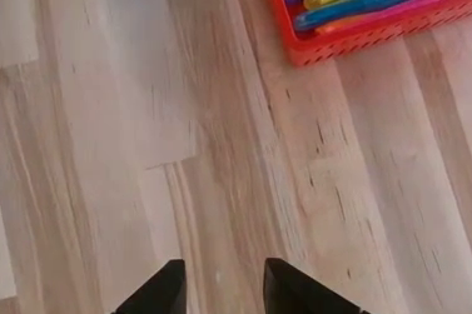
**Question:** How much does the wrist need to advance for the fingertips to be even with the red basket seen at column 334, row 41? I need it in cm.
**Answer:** 11.4 cm.

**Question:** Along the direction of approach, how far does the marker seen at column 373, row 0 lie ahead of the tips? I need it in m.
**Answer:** 0.170 m.

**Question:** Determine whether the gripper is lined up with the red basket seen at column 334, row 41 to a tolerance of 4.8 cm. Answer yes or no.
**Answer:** No.

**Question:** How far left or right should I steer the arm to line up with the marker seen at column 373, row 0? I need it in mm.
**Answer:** Right: 96 mm.

